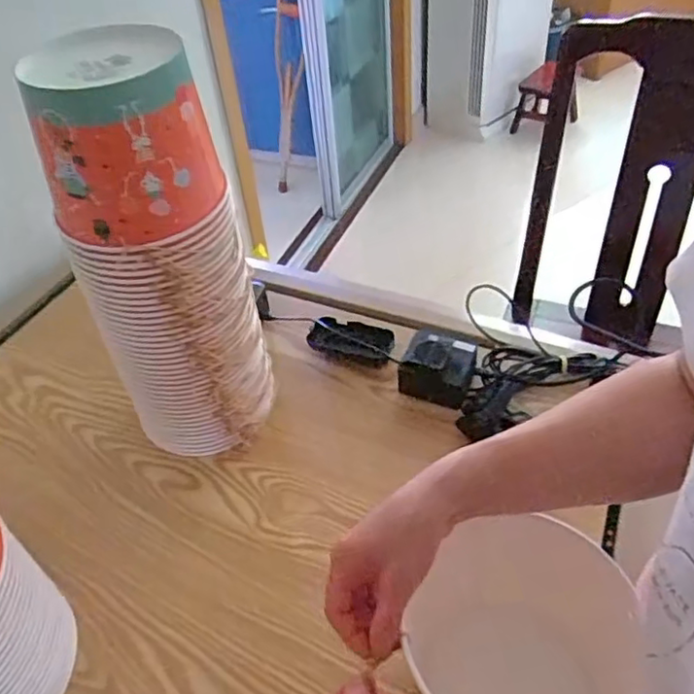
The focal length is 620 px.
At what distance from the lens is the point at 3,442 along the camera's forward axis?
2.476 feet

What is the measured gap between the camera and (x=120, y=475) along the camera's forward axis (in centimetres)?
71.7

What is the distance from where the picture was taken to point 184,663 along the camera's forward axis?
1.903 feet

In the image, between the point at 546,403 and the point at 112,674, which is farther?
the point at 546,403

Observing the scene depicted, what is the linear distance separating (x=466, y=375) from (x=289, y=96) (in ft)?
6.190

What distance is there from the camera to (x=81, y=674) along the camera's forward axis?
57.5 centimetres

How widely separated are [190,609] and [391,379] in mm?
331

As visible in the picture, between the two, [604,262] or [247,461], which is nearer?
[247,461]

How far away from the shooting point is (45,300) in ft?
2.836

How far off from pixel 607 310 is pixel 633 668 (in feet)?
2.941

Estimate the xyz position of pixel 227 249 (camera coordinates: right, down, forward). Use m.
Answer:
(-0.111, -0.091, 0.568)

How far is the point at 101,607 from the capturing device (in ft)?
2.023

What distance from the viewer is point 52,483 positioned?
2.351 feet

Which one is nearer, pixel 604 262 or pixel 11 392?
pixel 11 392

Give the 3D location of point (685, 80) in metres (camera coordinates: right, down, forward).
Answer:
(0.577, -0.457, 1.060)

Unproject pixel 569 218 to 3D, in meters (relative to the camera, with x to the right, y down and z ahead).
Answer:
(0.868, -0.510, 2.462)

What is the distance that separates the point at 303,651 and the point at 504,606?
0.185m

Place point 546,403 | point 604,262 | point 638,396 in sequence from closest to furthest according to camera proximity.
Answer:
point 638,396
point 546,403
point 604,262

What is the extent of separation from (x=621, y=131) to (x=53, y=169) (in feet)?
7.786

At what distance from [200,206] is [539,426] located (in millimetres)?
323

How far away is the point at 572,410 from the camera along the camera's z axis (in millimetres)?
459

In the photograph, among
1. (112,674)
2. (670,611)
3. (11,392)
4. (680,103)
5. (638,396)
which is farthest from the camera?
(680,103)

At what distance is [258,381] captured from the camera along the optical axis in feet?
2.323
